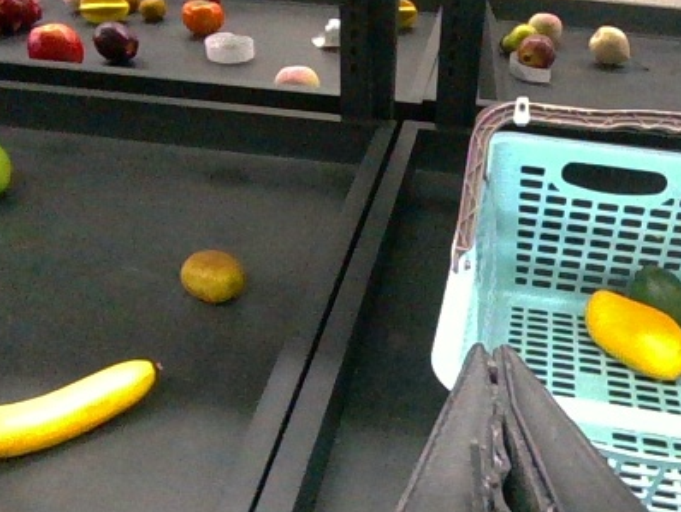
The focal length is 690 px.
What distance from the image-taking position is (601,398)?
25.16 inches

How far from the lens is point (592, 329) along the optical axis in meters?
0.687

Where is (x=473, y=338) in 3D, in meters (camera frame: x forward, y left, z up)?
(0.511, -0.100, -0.062)

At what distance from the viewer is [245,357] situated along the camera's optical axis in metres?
0.695

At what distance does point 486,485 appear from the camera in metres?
0.071

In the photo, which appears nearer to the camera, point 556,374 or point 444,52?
point 556,374

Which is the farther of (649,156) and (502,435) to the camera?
(649,156)

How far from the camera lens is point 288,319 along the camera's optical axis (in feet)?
2.435

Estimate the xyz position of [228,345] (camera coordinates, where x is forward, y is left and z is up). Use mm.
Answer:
(711, 112, -90)

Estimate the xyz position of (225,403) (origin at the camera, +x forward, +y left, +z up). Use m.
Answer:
(0.642, 0.104, -0.134)

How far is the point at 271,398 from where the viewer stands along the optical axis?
56.4cm

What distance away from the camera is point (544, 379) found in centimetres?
66.2

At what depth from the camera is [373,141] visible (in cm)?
95.8

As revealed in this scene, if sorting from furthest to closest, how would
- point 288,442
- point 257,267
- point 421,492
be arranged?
point 257,267, point 288,442, point 421,492

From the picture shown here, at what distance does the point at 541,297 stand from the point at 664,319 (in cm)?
14.5

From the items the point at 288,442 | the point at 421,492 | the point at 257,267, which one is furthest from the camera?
the point at 257,267

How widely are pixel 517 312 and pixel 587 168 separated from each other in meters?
0.176

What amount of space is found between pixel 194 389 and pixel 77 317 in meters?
0.181

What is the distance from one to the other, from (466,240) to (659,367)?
0.280 metres

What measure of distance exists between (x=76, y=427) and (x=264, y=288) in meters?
0.253

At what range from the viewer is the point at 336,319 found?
644 millimetres

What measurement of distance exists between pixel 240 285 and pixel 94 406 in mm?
210
